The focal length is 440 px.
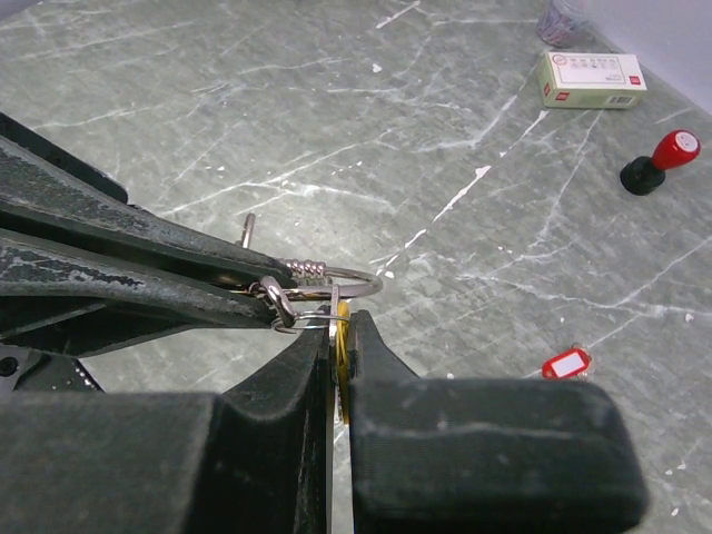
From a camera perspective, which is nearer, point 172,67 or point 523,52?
point 172,67

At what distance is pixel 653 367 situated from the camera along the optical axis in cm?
42.7

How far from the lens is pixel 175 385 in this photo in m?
0.376

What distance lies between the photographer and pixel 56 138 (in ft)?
1.462

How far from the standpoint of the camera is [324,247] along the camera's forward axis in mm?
434

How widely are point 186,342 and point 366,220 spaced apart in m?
0.206

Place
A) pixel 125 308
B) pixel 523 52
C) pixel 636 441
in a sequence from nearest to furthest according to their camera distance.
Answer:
pixel 125 308, pixel 636 441, pixel 523 52

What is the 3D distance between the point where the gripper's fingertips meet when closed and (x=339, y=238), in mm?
294

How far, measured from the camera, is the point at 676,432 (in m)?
0.407

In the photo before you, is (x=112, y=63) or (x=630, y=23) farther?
(x=630, y=23)

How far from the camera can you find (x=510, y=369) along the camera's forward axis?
41.1 centimetres

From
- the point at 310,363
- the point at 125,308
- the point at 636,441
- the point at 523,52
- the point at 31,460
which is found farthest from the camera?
the point at 523,52

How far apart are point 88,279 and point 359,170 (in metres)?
0.391

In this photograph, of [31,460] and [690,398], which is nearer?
[31,460]

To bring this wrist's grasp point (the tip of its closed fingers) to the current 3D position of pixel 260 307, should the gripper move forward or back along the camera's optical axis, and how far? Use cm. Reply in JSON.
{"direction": "back", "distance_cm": 4.0}

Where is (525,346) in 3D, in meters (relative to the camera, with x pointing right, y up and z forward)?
(0.155, -0.080, 0.420)

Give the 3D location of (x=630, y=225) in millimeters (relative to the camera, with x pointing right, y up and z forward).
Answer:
(295, 43, 481)

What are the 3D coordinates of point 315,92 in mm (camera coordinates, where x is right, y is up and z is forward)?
(-56, 195, 499)

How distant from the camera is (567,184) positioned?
49.1 cm

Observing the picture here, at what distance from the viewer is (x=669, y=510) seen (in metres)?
0.382

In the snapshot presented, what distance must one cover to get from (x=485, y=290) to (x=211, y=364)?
0.878ft

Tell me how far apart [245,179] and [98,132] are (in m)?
0.163

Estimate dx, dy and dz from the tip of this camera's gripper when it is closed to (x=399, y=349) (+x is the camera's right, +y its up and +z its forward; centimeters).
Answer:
(3.6, -6.3, 25.7)

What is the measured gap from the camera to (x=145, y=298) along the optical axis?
0.100 metres

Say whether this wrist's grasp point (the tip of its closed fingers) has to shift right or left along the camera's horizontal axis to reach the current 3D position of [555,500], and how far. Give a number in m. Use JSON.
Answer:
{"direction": "right", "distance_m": 0.016}

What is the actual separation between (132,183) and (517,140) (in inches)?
16.56

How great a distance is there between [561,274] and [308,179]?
0.920ft
